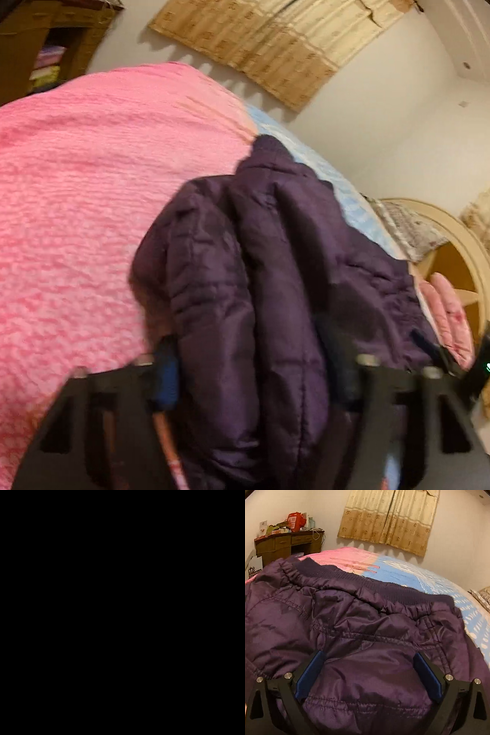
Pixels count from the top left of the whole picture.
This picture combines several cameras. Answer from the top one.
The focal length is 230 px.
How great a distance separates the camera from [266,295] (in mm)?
95

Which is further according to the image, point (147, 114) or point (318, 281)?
point (147, 114)

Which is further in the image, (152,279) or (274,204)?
(274,204)

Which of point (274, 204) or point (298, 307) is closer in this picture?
point (298, 307)

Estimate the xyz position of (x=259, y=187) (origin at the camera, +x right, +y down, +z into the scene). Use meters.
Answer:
(0.008, -0.033, 0.128)

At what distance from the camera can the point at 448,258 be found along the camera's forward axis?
1153 millimetres

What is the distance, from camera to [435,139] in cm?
144.4

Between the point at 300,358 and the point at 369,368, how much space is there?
2.8 centimetres

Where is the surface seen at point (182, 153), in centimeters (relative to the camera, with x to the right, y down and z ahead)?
(-6.1, -9.0, 20.5)

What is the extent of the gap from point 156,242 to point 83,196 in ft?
0.180

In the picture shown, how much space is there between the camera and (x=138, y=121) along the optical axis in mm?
190

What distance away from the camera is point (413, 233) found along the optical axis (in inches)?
50.62

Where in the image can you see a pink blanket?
(54,226)

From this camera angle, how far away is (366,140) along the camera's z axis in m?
1.921

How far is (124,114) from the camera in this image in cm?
18.2

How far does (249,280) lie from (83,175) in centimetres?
12.0

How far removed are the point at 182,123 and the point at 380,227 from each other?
1.071m

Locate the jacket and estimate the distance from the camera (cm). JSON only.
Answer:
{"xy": [261, 264], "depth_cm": 10.3}

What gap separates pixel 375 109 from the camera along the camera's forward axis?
167.6 centimetres
